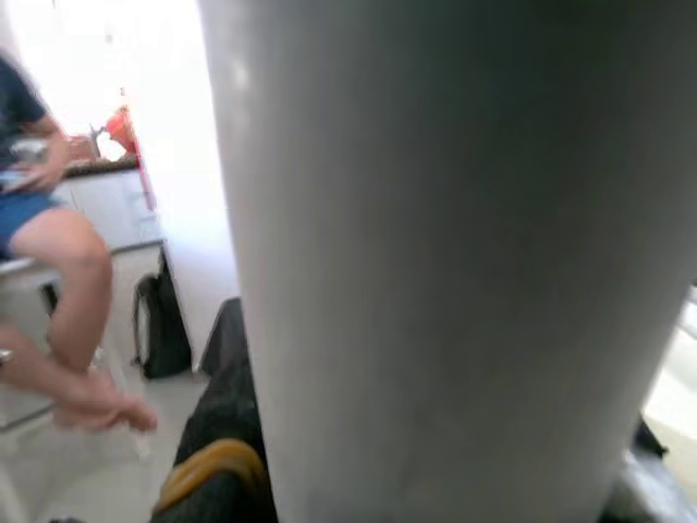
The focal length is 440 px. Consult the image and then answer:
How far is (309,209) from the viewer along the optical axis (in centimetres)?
4.8

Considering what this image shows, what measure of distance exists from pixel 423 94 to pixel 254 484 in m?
0.06

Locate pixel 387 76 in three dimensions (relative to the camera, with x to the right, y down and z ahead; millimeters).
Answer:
(4, -17, 41)

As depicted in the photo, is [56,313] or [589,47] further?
[56,313]

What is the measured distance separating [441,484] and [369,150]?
4.5cm

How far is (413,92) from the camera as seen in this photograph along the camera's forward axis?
41mm

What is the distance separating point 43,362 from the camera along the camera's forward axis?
859mm

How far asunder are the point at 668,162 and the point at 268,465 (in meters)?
0.07

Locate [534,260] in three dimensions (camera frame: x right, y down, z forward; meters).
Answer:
(0.019, 0.000, 0.046)

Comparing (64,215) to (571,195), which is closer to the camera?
(571,195)

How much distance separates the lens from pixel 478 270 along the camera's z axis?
47 millimetres

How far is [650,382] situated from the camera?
5.8 cm

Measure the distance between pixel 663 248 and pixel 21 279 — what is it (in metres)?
1.06

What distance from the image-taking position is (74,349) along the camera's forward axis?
2.908 ft

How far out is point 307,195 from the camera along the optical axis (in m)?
0.05

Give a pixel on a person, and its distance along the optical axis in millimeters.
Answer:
[83, 278], 872 millimeters

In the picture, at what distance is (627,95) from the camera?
4.0 centimetres

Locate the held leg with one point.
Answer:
(457, 262)
